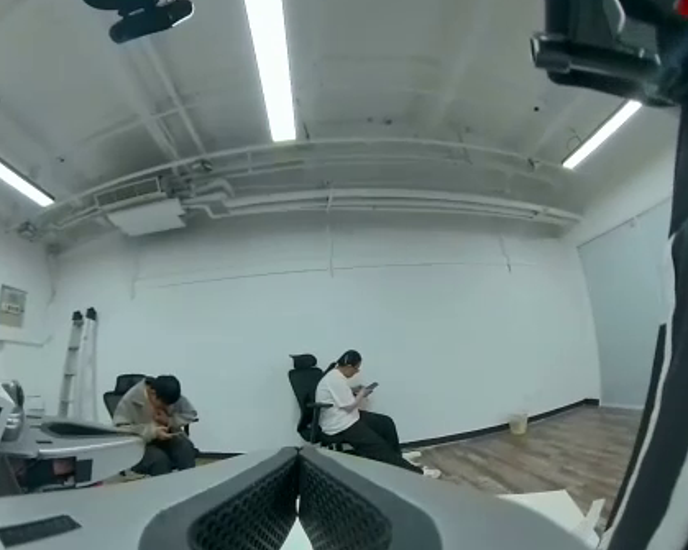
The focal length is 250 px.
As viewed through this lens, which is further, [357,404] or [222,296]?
[222,296]

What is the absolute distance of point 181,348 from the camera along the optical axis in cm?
234.6

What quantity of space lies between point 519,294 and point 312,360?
290.4cm

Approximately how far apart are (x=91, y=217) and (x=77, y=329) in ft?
5.106

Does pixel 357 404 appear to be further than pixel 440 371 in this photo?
No

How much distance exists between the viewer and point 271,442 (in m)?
2.126

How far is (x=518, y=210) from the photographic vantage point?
3.143 meters

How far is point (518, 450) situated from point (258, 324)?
3.057 metres

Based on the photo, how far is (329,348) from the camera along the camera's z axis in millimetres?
2569

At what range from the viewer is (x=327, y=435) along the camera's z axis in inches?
72.03

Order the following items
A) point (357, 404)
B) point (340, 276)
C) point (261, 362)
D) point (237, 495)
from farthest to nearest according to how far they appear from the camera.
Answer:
1. point (340, 276)
2. point (261, 362)
3. point (357, 404)
4. point (237, 495)

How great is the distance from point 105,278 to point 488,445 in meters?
5.232

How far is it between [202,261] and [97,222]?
198.3cm

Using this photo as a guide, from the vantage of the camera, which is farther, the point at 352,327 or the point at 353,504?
the point at 352,327

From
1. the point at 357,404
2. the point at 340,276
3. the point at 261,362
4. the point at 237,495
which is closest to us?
the point at 237,495

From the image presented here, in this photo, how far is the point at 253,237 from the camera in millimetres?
2931

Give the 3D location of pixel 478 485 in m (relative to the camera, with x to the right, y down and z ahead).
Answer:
(1.142, 1.558, 1.437)

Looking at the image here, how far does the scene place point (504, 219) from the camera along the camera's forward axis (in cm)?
358.4

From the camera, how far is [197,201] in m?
2.419

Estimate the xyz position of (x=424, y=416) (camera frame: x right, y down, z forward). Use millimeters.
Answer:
(937, 1505, 2435)

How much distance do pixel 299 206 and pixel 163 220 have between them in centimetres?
164.5

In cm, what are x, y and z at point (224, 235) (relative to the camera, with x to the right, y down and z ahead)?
(-147.0, -53.5, 289.6)

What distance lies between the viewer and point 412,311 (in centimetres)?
284.6
